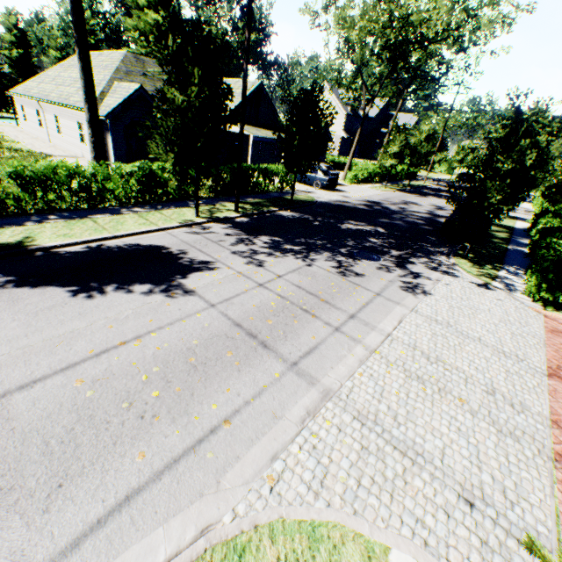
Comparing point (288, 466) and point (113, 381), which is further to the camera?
point (113, 381)

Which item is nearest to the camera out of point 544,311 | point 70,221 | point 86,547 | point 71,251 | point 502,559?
point 86,547

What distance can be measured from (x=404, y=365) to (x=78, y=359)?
21.4ft

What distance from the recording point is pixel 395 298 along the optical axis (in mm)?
8953

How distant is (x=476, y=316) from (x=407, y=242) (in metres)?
6.64

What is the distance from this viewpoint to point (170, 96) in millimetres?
9445

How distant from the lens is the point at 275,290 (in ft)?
27.3

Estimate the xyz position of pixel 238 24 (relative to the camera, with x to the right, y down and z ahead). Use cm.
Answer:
(-995, -5999, 6562)

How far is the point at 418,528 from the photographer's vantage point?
357 cm

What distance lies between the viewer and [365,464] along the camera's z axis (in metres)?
4.19

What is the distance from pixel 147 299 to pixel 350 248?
8.64 metres

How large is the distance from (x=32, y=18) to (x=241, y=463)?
84.9 meters

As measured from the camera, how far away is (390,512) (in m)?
3.68

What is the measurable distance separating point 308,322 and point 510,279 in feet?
32.6

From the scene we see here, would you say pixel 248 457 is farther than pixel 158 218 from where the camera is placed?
No

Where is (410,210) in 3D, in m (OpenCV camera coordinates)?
(10.18, -5.56, 22.09)

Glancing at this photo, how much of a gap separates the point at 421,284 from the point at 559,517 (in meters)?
7.00

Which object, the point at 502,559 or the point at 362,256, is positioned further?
the point at 362,256

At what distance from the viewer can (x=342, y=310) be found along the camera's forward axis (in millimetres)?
7875

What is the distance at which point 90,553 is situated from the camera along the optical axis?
299 centimetres

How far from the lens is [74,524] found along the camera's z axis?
3.17 meters

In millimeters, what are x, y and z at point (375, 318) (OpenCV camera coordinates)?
(2609, 1031, 7766)

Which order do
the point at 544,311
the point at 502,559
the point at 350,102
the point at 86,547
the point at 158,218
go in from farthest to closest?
the point at 350,102
the point at 158,218
the point at 544,311
the point at 502,559
the point at 86,547
